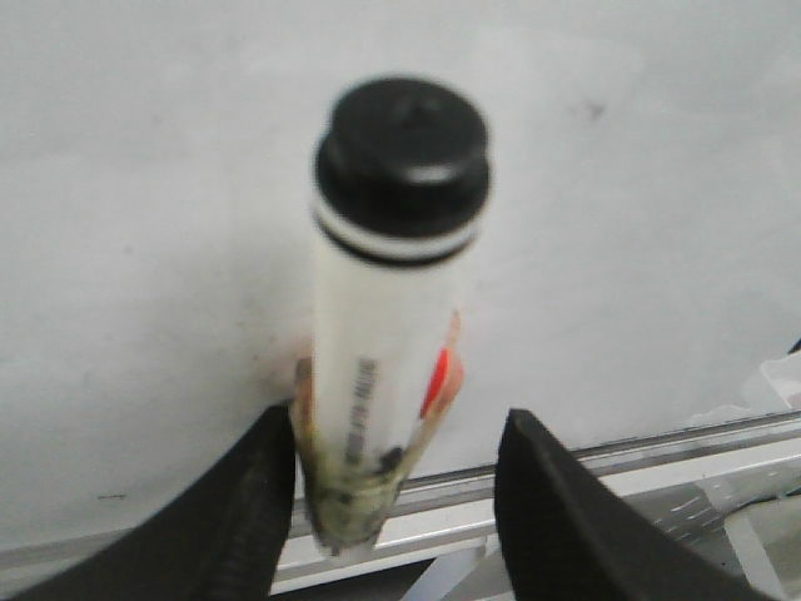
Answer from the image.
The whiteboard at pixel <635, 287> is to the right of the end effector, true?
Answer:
yes
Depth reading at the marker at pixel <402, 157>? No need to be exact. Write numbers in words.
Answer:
five centimetres
